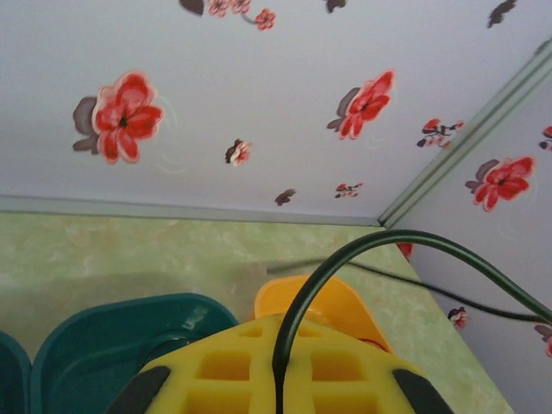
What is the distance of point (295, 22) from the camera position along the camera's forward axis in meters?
0.371

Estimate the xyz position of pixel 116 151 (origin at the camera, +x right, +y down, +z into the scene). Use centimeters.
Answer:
(-19.1, -6.6, 40.2)

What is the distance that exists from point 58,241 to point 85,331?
13.9cm

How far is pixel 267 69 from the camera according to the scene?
40.0cm

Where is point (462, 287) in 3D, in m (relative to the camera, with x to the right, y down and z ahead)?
(0.367, 0.159, 0.662)

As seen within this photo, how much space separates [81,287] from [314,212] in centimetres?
43.0

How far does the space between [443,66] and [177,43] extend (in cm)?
39.4

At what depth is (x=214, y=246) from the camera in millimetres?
465

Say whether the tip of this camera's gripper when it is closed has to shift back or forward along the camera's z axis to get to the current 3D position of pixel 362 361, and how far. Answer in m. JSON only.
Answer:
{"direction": "back", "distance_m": 0.029}

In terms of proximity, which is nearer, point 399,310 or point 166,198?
point 166,198

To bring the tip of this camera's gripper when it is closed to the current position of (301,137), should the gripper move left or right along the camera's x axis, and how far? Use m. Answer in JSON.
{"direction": "right", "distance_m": 0.037}

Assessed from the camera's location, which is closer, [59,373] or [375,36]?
[59,373]

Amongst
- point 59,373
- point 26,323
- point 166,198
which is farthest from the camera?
point 166,198

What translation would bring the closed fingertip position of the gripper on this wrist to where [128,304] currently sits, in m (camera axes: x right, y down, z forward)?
(-0.124, 0.051, 0.186)

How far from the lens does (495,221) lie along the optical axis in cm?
62.4

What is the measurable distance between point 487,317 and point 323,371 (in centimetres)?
69.5

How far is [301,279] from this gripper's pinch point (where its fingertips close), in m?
0.317

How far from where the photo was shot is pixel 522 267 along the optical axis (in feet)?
1.922

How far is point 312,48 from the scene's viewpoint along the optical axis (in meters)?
0.402

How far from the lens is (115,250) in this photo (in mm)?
387

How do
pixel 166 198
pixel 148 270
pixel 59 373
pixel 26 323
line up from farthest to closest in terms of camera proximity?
pixel 166 198
pixel 148 270
pixel 26 323
pixel 59 373

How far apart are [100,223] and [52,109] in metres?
0.136

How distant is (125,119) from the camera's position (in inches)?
14.82

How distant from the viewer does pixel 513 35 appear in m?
0.515

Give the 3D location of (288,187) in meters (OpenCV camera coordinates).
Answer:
(0.021, -0.032, 0.577)

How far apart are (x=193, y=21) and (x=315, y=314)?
375 millimetres

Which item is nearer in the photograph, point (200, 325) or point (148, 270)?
point (200, 325)
